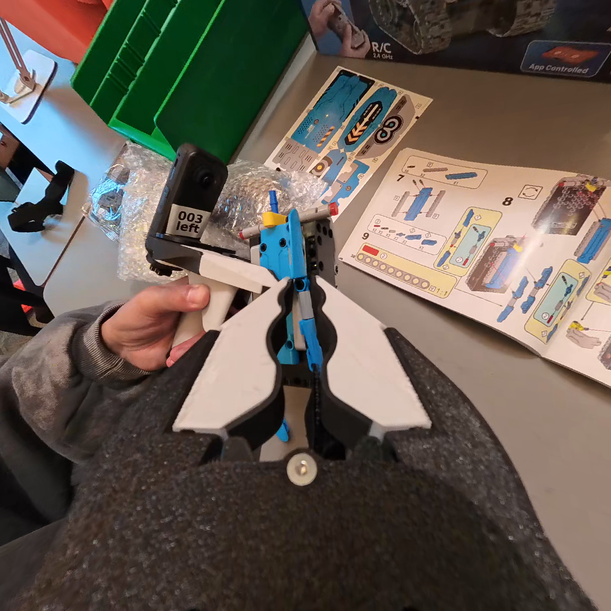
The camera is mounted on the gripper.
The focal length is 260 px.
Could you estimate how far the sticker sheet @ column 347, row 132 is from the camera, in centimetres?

~28.5 cm

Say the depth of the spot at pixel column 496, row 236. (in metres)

~0.201 m

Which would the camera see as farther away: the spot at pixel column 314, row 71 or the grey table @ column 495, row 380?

The spot at pixel column 314, row 71

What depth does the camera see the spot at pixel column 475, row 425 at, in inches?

~2.5 in

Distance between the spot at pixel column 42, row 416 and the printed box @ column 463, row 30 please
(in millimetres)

~521 mm

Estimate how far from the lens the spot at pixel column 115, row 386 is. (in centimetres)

~26.7 cm

